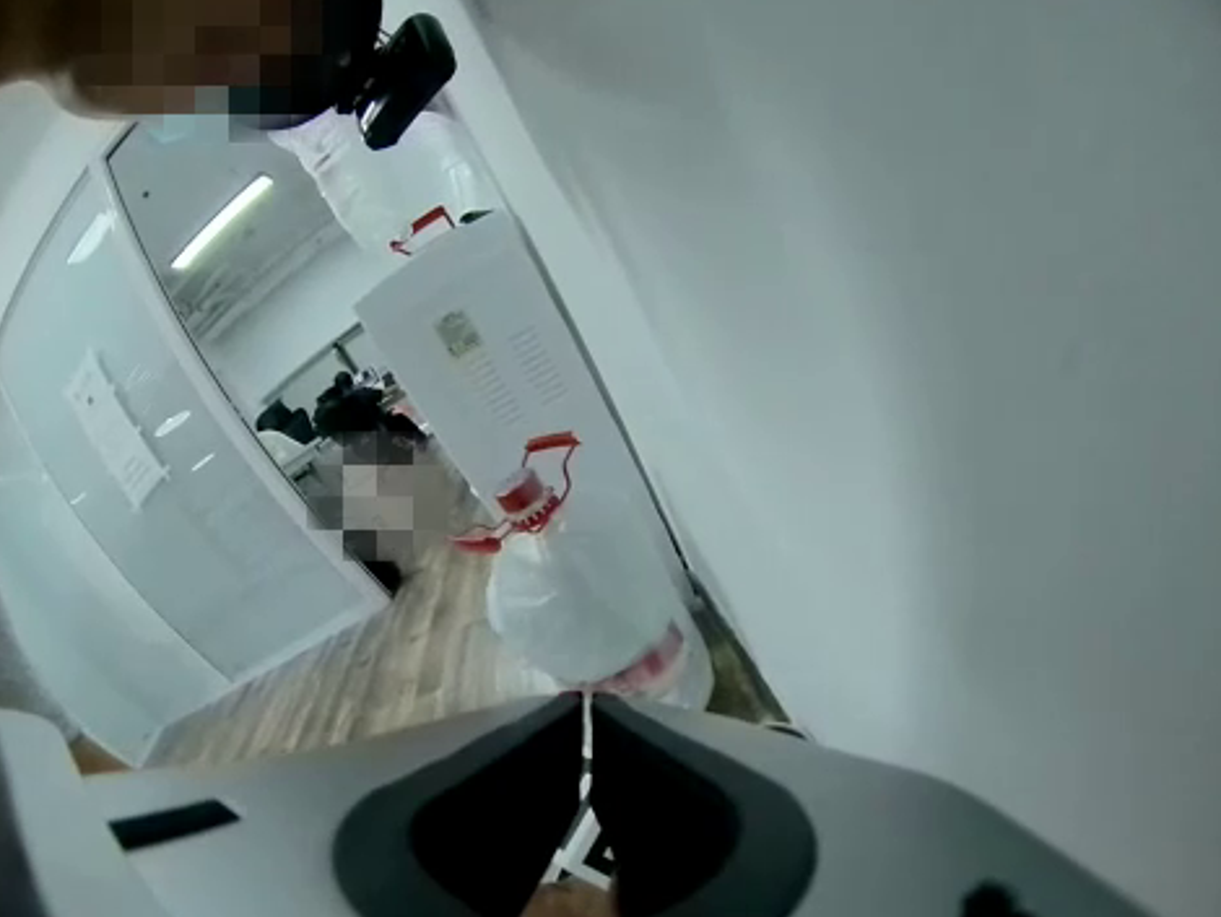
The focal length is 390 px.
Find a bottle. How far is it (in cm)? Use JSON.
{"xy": [583, 598], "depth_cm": 48.0}
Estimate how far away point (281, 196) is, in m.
2.357
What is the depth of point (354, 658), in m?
1.354
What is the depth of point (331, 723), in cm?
107.7
